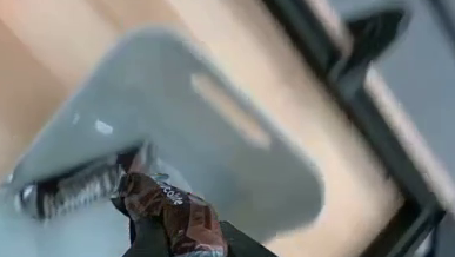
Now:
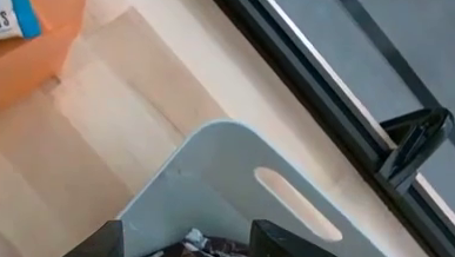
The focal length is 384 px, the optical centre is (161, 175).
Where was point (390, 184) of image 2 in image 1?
[338, 88]
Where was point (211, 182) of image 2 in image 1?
[155, 86]
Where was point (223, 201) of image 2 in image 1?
[169, 105]
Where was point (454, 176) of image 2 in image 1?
[441, 67]
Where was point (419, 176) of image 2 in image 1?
[371, 74]
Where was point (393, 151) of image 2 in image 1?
[345, 52]
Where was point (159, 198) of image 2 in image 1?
[104, 103]
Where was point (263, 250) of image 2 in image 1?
on the gripper
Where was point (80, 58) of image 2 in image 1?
out of view
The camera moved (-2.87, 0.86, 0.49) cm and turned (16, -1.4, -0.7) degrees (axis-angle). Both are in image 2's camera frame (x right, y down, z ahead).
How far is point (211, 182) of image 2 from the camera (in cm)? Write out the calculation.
Match in image 1: (155, 86)
Lens distortion: small
With the camera's turn undone = (155, 86) rotated by (-16, 1.4, 0.7) degrees = (165, 195)
Disparity in x = 165 - 211 = -46 px
Pixels from centre = 165 - 161 = 4 px
Depth = (focal length × move right - pixels from centre × move ahead) / disparity = (384 × (-2.87) - 4 × 0.49) / (-46) = (-1102.08 - 1.96) / (-46) = -1104.04 / (-46) = 24.0 cm
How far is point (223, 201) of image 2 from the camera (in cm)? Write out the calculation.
Match in image 1: (169, 105)
Lens distortion: small
With the camera's turn undone = (169, 105) rotated by (-16, 1.4, 0.7) degrees = (179, 213)
Disparity in x = 179 - 223 = -44 px
Pixels from centre = 179 - 161 = 18 px
Depth = (focal length × move right - pixels from centre × move ahead) / disparity = (384 × (-2.87) - 18 × 0.49) / (-44) = (-1102.08 - 8.82) / (-44) = -1110.9 / (-44) = 25.2 cm
